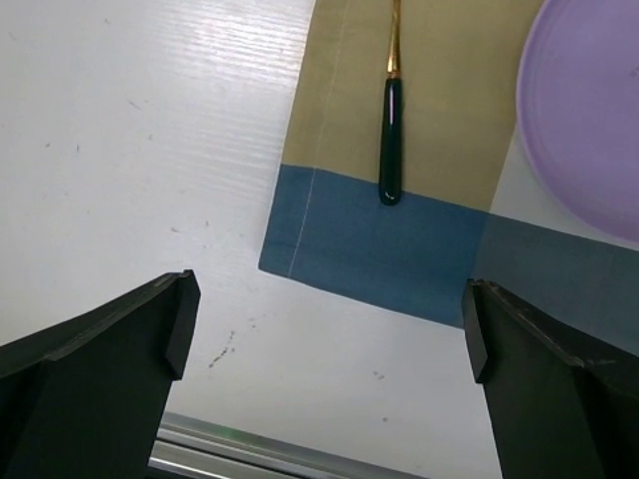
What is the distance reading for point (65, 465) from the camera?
91mm

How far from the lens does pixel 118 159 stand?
1.260 ft

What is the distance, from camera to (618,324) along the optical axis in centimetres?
35.6

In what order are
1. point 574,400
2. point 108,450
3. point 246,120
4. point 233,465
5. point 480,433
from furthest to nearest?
point 233,465, point 480,433, point 246,120, point 108,450, point 574,400

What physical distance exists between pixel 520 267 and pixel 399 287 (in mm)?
85

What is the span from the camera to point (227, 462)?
455 mm

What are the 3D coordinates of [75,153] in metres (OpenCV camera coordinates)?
(-0.178, -0.063, 0.388)

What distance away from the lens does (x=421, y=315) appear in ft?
1.240

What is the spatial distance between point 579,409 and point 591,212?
28.9cm

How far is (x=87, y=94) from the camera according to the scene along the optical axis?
373 mm

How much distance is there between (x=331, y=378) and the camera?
1.350 ft

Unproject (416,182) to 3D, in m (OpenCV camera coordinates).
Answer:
(0.066, -0.039, 0.352)

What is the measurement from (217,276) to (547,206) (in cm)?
24.3

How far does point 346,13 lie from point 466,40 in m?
0.078

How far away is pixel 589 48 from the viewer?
0.308 metres

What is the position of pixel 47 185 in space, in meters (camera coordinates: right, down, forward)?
(-0.203, -0.041, 0.399)

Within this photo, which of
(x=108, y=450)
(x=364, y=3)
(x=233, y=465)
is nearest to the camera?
(x=108, y=450)

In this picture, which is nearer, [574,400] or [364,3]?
[574,400]

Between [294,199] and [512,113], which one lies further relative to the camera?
[294,199]

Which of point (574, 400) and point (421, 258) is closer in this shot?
point (574, 400)

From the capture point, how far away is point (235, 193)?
1.238ft

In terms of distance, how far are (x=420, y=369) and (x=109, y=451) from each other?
318mm

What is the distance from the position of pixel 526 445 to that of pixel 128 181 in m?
0.348
